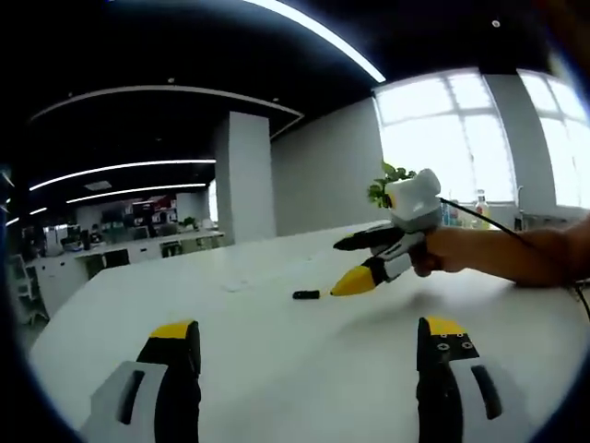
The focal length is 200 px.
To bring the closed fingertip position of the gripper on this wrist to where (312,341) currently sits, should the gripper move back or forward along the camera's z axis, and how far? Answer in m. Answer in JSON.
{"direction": "forward", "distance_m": 0.063}

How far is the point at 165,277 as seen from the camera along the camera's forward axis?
1.381 ft

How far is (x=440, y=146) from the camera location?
1.74 metres

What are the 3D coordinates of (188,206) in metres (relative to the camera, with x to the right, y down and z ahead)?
(-3.170, -0.751, 4.652)

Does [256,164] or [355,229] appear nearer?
[355,229]

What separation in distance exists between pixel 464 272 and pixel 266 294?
389mm

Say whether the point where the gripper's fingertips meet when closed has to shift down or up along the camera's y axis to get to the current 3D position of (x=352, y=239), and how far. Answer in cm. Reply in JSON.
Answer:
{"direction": "up", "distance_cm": 4.1}

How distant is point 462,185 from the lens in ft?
5.35

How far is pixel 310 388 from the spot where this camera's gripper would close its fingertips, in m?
0.07

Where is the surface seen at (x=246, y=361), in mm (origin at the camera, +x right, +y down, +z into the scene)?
(-56, 123, 154)

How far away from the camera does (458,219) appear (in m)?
0.67

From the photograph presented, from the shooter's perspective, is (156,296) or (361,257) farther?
(361,257)

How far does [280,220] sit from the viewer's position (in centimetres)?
383.3

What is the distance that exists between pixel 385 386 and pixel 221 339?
179 millimetres

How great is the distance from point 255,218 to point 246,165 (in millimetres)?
752

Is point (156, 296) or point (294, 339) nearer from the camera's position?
point (294, 339)

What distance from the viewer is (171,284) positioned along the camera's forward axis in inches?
14.50

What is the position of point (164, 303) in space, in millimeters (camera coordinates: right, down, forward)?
(-252, 125, 270)

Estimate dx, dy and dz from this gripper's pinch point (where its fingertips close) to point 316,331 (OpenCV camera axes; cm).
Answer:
(1.7, 6.2, 8.0)

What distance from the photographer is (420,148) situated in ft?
6.33

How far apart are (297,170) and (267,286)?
10.552ft

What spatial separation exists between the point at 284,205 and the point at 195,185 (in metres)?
3.06

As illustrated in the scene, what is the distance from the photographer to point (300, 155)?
3.25 m

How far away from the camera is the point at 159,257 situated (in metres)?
1.61

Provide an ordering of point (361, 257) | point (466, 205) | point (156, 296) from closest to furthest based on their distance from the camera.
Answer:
point (156, 296), point (361, 257), point (466, 205)

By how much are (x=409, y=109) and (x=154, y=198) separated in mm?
6070

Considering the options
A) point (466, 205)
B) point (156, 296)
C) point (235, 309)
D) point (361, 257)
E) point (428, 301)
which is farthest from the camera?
point (466, 205)
